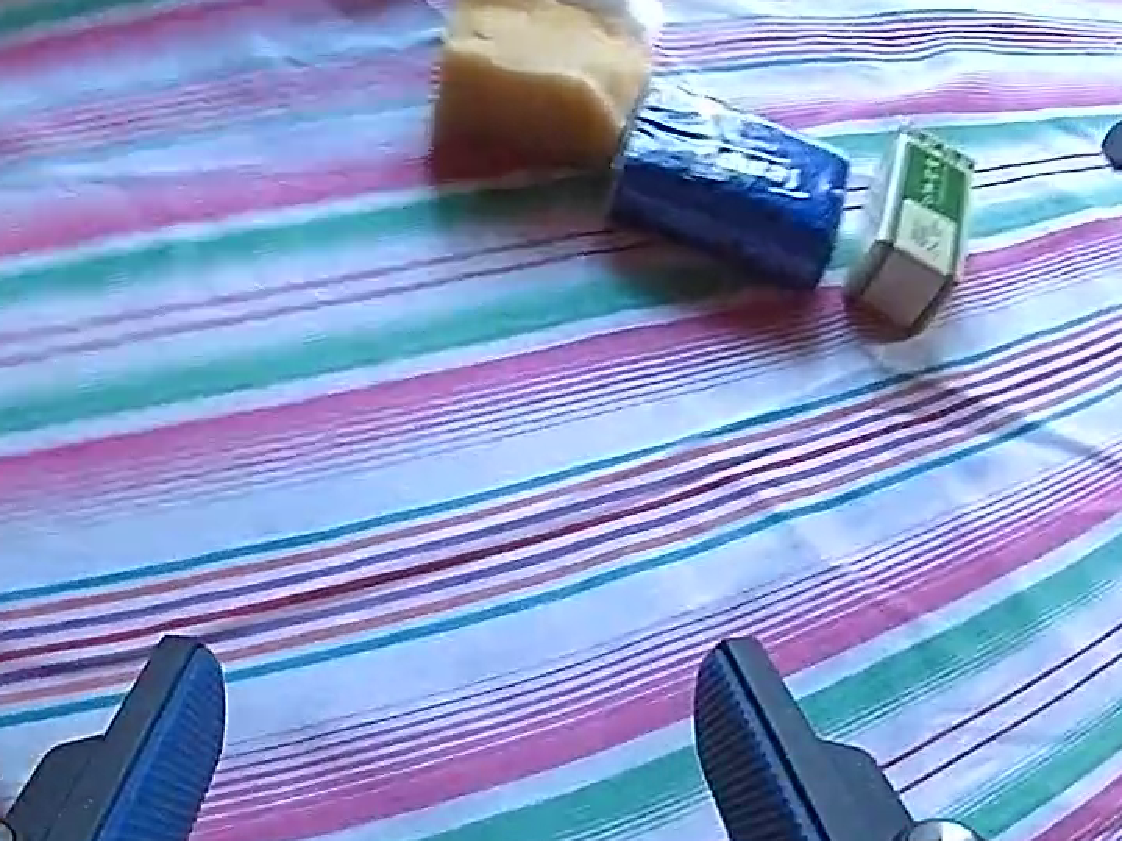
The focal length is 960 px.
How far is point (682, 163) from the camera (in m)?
0.291
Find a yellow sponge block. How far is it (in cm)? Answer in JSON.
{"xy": [542, 78], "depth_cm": 29.5}
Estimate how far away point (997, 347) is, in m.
0.298
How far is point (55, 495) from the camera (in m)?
0.232
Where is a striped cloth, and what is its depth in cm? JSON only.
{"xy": [152, 339], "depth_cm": 26.3}
